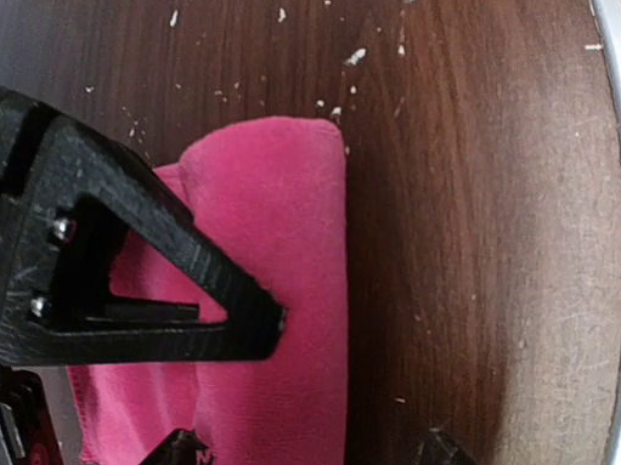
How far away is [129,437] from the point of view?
0.158 meters

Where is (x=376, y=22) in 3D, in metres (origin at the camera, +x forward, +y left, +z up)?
(0.137, -0.024, 0.078)

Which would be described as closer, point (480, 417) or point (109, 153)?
point (109, 153)

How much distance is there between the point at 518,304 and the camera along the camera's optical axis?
114 millimetres

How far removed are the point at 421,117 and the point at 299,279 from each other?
0.068 meters

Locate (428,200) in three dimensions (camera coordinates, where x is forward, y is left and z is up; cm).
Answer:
(12.8, -3.8, 1.0)

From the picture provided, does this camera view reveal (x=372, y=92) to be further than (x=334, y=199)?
Yes

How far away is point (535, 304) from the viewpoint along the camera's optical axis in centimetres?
11.2

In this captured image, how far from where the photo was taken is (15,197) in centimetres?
7.8

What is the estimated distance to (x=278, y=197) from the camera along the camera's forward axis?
0.107m

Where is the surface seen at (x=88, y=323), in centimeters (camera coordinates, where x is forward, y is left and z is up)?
(9.5, 5.9, -2.4)

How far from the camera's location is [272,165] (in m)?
0.108

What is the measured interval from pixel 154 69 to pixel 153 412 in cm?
15.9

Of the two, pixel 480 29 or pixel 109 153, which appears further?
pixel 480 29

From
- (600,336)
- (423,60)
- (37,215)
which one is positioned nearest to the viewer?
(37,215)

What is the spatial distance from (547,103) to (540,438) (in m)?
0.109

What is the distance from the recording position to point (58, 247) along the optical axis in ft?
0.277

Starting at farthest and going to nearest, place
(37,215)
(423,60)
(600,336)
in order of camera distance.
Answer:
(423,60)
(600,336)
(37,215)

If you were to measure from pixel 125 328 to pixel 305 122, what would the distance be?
0.074m

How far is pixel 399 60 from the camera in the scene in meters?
0.133

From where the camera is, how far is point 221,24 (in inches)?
6.51

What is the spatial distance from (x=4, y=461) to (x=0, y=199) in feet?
0.289

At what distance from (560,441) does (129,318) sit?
146 millimetres
